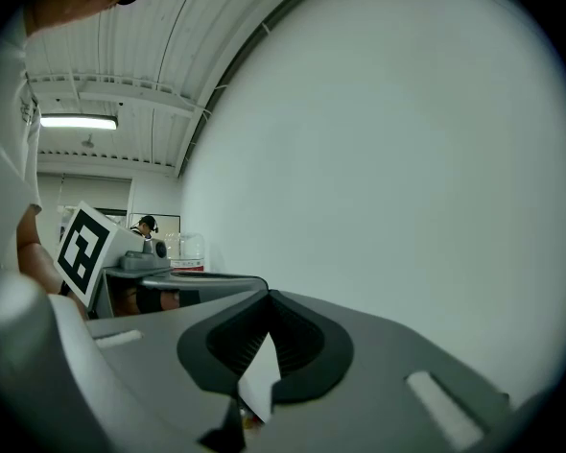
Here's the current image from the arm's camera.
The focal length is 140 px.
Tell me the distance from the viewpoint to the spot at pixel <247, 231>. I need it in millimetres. 640
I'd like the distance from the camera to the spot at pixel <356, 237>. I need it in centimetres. 30.3
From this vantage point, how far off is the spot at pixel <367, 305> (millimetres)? 274
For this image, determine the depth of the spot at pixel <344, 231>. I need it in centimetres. 32.3
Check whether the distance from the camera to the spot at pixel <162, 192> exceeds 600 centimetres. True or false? false
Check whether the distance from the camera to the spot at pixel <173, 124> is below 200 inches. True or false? true
